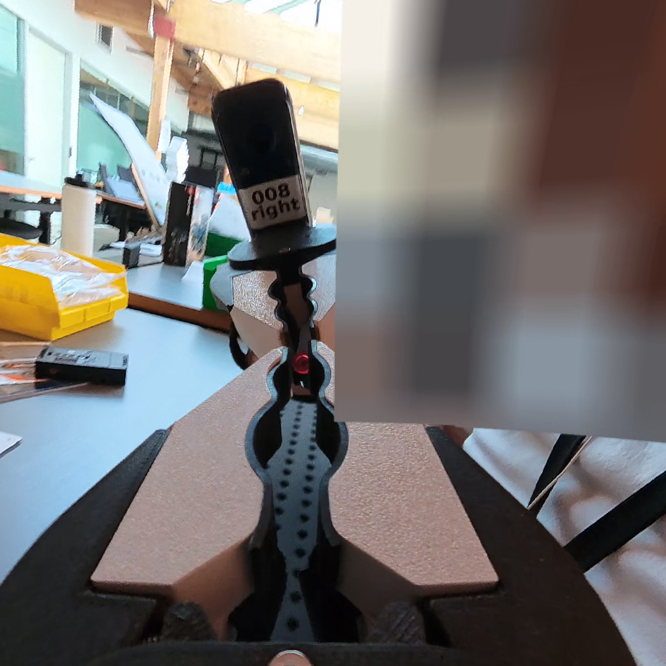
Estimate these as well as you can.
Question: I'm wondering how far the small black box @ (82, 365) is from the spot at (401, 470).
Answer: About 21.5 in.

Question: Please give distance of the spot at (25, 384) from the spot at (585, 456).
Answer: Approximately 22.5 in.

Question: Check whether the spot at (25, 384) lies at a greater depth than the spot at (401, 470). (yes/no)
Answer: yes

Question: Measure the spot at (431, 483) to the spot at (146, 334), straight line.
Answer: 31.1 in

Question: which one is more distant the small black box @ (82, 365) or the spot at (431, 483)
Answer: The small black box @ (82, 365) is farther.

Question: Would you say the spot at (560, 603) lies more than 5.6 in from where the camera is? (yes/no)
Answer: no

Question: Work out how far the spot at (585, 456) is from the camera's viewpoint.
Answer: Approximately 10.1 in.

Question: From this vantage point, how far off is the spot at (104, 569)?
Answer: About 2.3 in from the camera.

